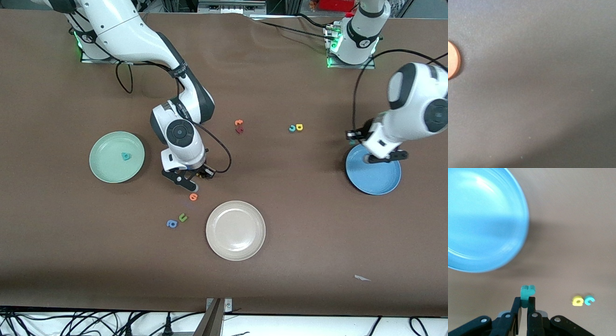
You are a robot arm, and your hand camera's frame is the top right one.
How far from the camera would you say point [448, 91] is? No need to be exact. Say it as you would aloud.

Fourteen centimetres

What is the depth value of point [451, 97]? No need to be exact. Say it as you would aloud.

Fourteen centimetres

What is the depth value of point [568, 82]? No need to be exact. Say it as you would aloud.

Fifteen centimetres

